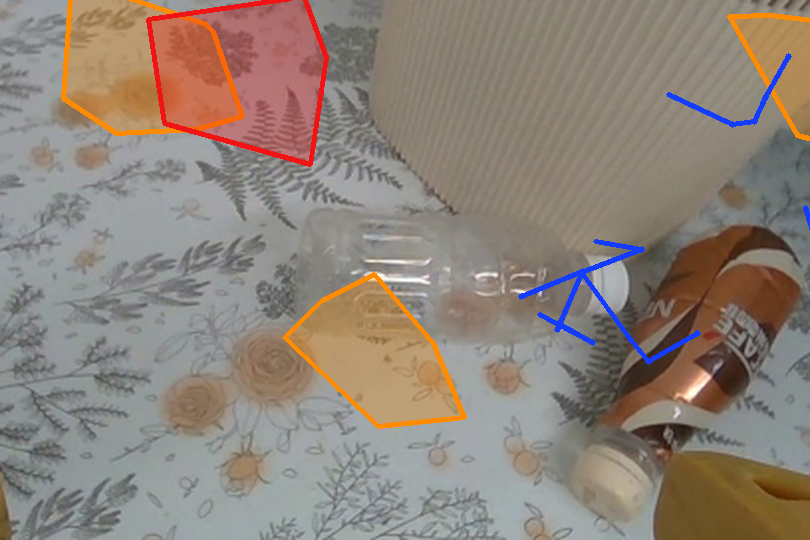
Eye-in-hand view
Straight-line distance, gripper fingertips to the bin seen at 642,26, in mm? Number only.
266
